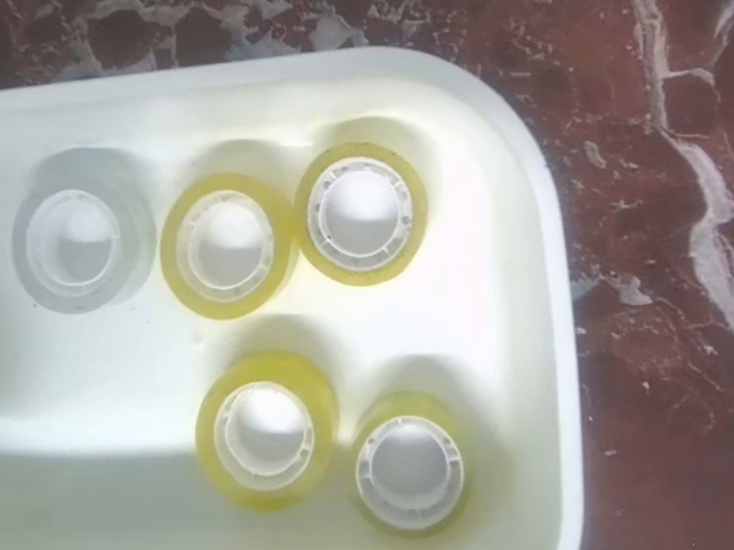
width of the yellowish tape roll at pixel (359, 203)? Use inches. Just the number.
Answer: 1.7
